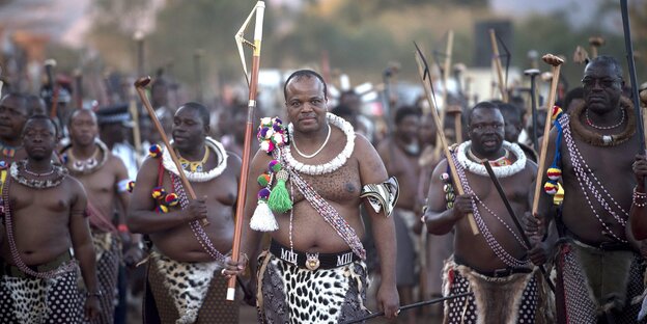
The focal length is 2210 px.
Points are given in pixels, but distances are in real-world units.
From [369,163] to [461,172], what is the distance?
2.42m

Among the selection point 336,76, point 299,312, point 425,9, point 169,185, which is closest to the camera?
point 299,312

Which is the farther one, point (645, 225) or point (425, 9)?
point (425, 9)

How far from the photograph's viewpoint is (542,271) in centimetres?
1658

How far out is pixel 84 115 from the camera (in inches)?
842

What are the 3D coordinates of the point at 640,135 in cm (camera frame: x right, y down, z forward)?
(204, -17, 1427)

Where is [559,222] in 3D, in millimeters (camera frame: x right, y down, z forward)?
(1746, 449, 16391)

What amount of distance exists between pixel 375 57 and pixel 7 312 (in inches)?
2197

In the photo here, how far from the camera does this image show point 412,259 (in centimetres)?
2620

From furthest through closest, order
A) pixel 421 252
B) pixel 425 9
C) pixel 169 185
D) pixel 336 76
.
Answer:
pixel 425 9
pixel 336 76
pixel 421 252
pixel 169 185

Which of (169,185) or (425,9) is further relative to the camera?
(425,9)

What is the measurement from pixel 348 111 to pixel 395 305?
14.8 meters

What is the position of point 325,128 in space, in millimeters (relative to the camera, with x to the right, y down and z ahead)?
(10, -221, 14508)

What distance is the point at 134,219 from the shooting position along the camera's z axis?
17.0 m

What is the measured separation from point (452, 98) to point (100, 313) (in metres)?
12.6

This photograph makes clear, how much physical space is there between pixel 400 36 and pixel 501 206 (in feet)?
154

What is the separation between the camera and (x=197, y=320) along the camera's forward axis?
17.2 metres

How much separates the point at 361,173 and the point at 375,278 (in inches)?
732

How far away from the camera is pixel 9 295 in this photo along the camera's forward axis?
17203 millimetres

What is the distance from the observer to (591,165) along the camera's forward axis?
620 inches

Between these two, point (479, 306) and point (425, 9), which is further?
point (425, 9)

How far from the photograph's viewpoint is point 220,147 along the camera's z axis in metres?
17.8

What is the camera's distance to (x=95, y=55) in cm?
5031
